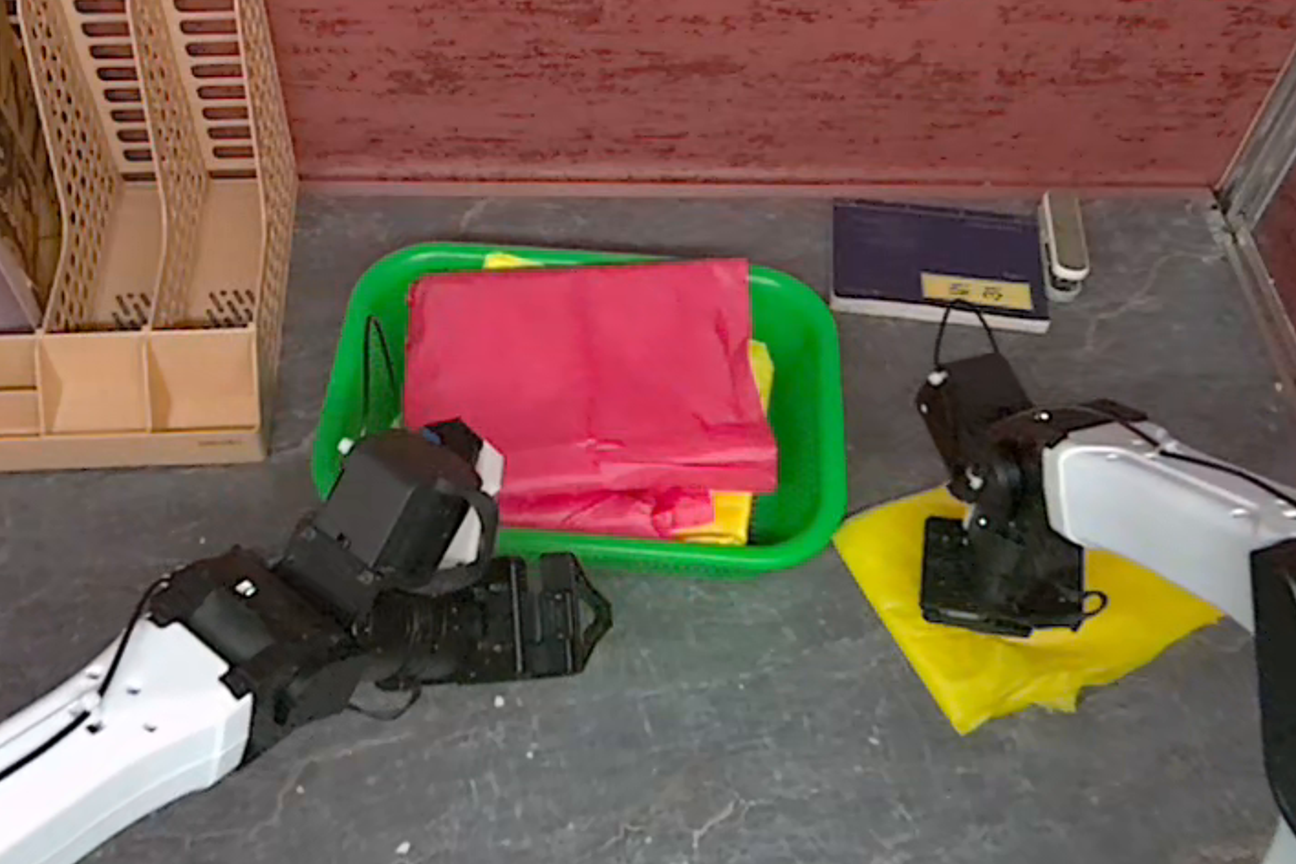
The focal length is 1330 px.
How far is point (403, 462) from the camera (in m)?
0.622
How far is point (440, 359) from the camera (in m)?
0.983
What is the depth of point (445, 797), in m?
0.880
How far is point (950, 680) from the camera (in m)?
0.927
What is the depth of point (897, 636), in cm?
95.2
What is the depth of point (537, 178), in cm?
126.1
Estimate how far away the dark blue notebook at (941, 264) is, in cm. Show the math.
Edges: (835, 256), (1047, 271)
Real size ≈ 18.3 cm
Size in the image = sqrt((1047 - 835)^2 + (271 - 256)^2) = 213 px
Depth = focal length * real size / size in the image = 1330 * 18.3 / 213 = 114.3 cm
